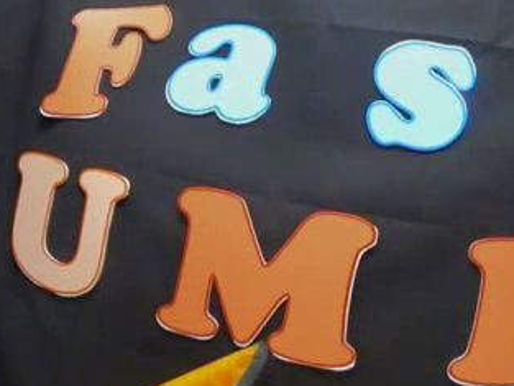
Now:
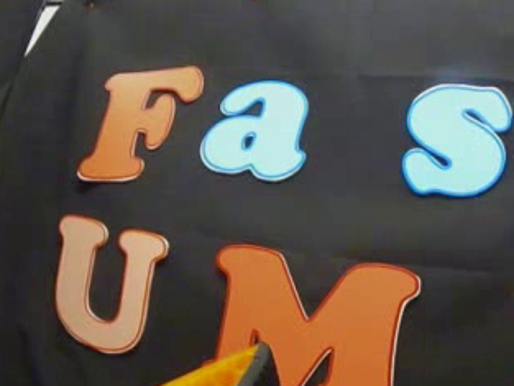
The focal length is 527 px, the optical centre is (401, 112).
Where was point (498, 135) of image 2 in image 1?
[461, 94]
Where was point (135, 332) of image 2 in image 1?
[92, 275]
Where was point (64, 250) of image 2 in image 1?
[23, 188]
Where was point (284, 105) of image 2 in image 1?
[252, 50]
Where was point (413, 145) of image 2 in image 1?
[377, 97]
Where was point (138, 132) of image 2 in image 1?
[104, 69]
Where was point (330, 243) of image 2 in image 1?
[291, 190]
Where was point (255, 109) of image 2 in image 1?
[223, 51]
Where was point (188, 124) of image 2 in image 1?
[154, 62]
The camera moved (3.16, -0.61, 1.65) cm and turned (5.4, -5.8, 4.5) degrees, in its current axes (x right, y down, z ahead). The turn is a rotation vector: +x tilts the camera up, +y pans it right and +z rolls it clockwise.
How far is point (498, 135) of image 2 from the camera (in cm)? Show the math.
In image 1: (461, 94)
Lens distortion: small
Without the rotation = (461, 94) rotated by (-5.4, 5.8, -4.5) degrees = (516, 137)
Parallax in x = 516 − 498 = 18 px
Pixels from centre = 516 − 401 = 115 px
Depth = (focal length × move right − pixels from centre × move ahead) ÷ parallax = (527 × 3.16 − 115 × 1.65) ÷ 18 = (1665.32 − 189.75) ÷ 18 = 1475.57 ÷ 18 = 82.0 cm
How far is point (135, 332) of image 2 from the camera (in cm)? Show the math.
In image 1: (92, 275)
Lens distortion: too large to triangulate
Estimated depth ≈ 73.9 cm
